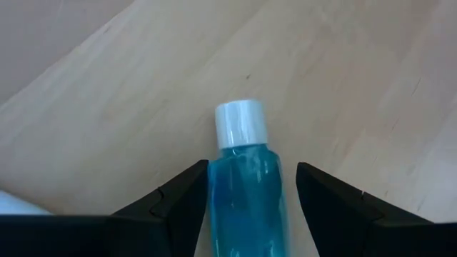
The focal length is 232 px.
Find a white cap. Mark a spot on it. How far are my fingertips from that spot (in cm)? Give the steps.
Where the fingertips would meet: pixel (251, 171), depth: about 11.0 cm
White cap: pixel (240, 123), depth: about 9.8 cm
Forward = object depth - fingertip depth = 9.8 - 11.0 = -1.2 cm
Right of the fingertips: about -0.6 cm
Down from the fingertips: about -2.2 cm
Total distance = sqrt(forward^2 + right^2 + down^2) = sqrt((-1.2)^2 + (-0.6)^2 + (-2.2)^2) = 2.6 cm
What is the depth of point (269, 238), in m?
0.095
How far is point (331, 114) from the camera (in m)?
0.128
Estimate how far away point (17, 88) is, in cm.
9.2
